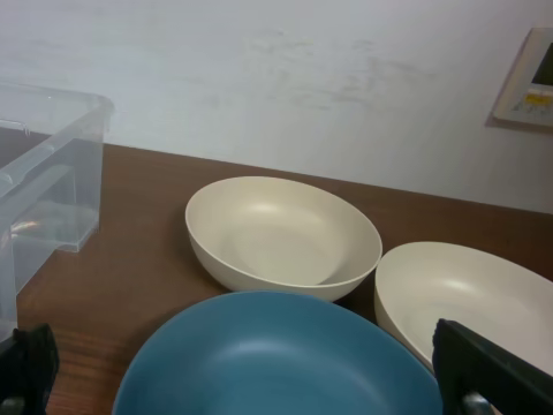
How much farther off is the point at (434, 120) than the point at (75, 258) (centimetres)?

24.0

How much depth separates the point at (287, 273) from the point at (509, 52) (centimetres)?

15.2

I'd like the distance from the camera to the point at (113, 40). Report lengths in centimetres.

52.3

